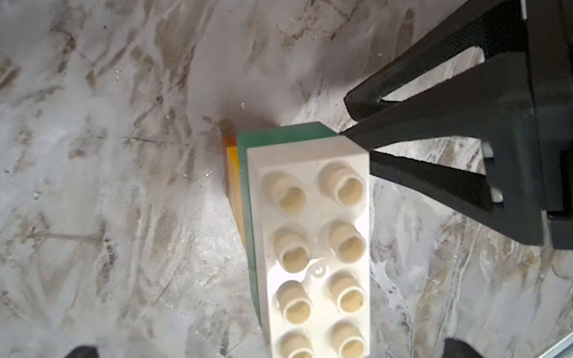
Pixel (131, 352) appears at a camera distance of 22.5 cm.
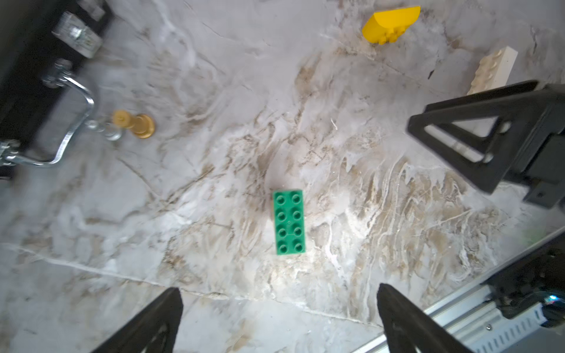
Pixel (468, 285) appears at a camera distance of 31.9 cm.
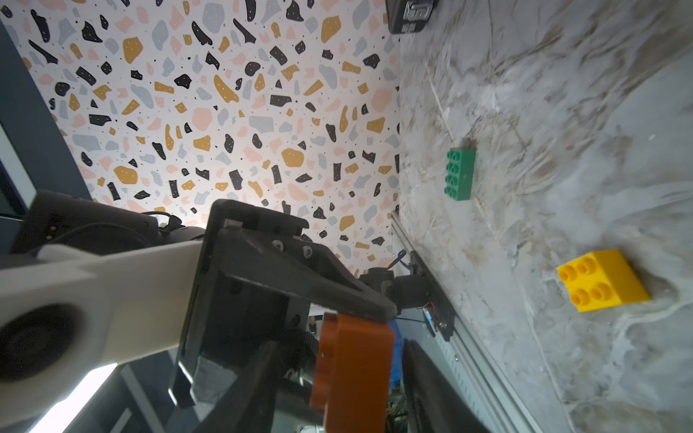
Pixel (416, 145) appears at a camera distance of 51.8 cm.
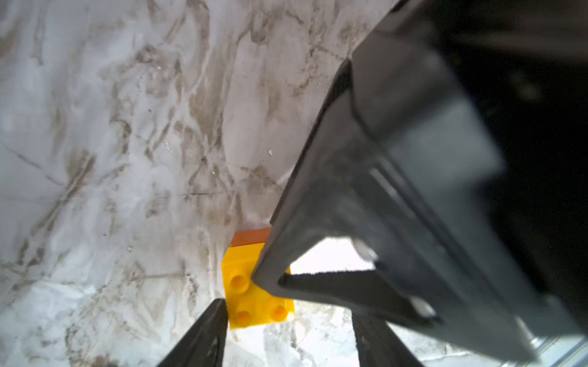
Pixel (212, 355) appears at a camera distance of 7.9 cm.
